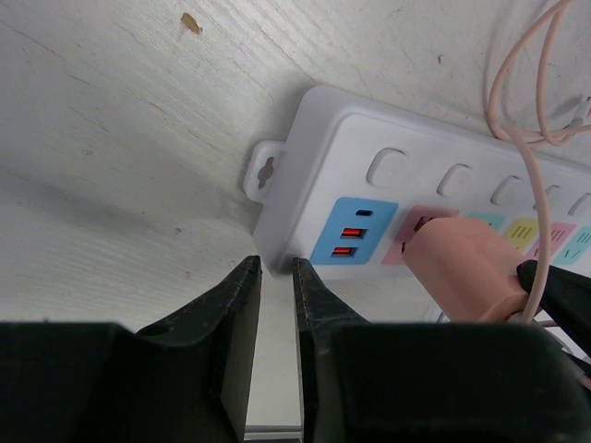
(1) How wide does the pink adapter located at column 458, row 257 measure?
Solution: 4.7 cm
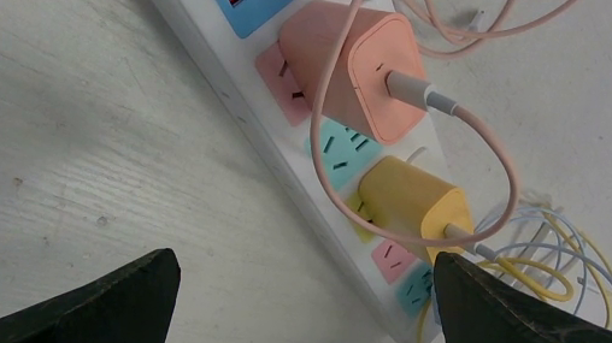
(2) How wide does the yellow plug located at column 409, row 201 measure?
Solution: 2.9 cm
